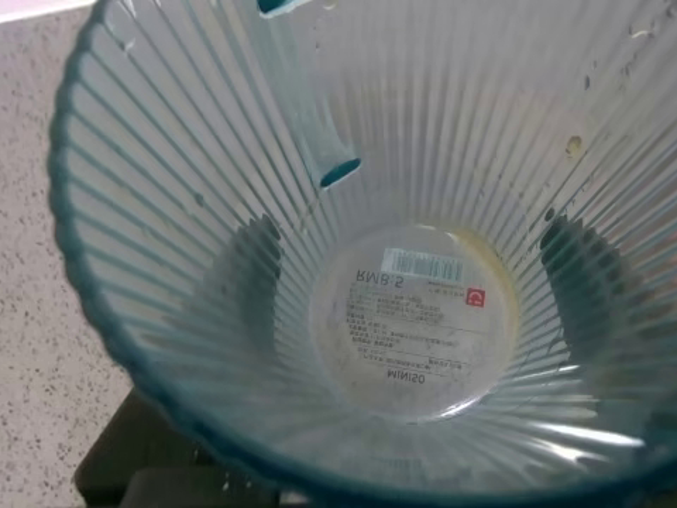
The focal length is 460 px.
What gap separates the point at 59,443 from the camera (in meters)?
0.286

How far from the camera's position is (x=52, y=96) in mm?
358

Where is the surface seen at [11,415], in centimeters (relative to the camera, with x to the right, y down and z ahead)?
(-20.2, 10.0, 29.8)

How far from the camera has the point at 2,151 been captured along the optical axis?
354 mm

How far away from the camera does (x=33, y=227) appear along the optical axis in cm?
33.1

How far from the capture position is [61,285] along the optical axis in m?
0.314

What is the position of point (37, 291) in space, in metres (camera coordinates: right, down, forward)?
(-0.199, 0.025, 0.317)

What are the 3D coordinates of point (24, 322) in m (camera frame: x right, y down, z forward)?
(-0.204, 0.045, 0.313)

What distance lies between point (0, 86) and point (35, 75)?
1.18 inches

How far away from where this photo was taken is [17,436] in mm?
294

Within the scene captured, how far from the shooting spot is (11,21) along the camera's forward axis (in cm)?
38.6

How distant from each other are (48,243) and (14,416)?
0.112 m

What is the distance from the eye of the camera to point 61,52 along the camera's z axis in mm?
367

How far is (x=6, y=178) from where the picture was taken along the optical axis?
0.347m
